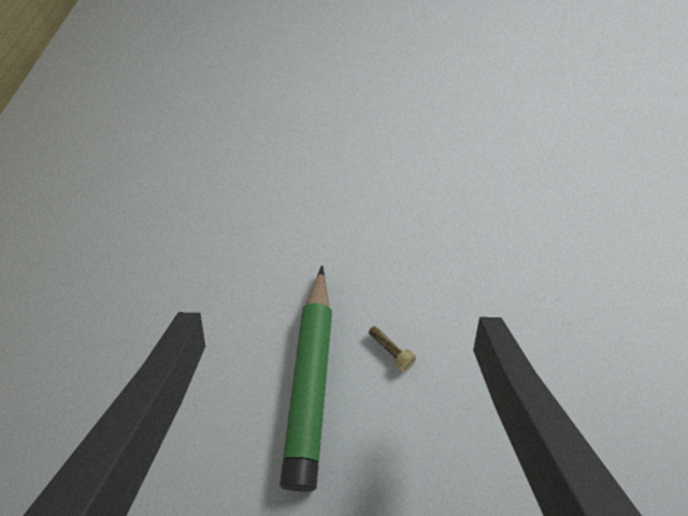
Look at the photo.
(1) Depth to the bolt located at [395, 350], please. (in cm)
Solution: ~24 centimeters
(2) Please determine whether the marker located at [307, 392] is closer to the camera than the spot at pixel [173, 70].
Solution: Yes
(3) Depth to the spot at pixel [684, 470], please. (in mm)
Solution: ~187 millimeters
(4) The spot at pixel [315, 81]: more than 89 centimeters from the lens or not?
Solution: No
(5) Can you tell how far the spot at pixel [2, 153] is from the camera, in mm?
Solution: ~519 millimeters
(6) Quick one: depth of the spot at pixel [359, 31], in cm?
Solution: ~45 centimeters
